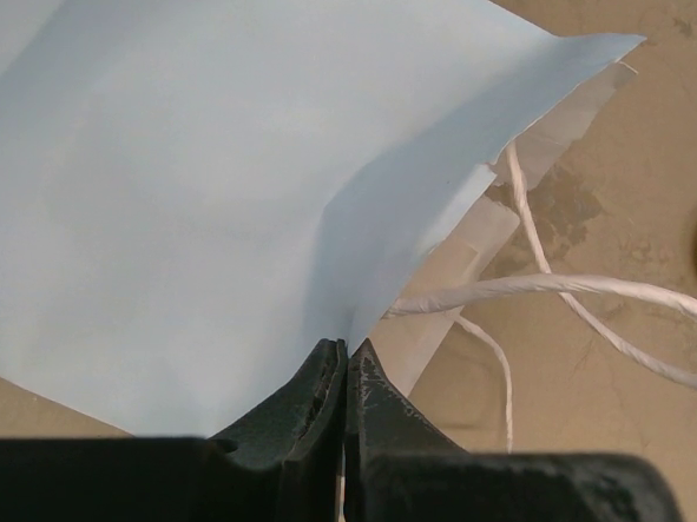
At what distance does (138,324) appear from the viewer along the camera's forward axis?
0.794ft

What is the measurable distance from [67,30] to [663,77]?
460 millimetres

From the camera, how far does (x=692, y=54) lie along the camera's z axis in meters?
0.451

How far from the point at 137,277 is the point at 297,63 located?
12.1 centimetres

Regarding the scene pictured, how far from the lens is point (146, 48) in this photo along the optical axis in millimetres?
222

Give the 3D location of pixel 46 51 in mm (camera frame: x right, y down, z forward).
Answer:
(-140, -97, 241)

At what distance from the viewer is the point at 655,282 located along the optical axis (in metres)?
0.404

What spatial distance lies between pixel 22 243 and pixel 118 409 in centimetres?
9.0

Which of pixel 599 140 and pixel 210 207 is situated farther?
pixel 599 140

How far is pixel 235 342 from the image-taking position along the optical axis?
227mm

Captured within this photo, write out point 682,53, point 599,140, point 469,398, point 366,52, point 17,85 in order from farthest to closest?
point 682,53
point 599,140
point 469,398
point 17,85
point 366,52

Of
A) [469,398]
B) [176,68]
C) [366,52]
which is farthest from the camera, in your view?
[469,398]

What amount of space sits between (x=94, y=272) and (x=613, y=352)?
0.363 metres

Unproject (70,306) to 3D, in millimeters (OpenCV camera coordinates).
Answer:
(-131, 22, 244)

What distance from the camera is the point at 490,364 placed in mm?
357

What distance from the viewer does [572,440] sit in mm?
366

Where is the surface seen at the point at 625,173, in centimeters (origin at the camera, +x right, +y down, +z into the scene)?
(23.2, -7.3, 41.2)

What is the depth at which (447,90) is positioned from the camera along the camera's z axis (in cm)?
18.6

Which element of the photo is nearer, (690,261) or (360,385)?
(360,385)

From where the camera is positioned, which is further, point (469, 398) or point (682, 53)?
point (682, 53)

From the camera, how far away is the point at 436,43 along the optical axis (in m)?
0.190

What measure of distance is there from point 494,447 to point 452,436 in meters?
0.034

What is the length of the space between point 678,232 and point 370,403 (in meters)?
0.432
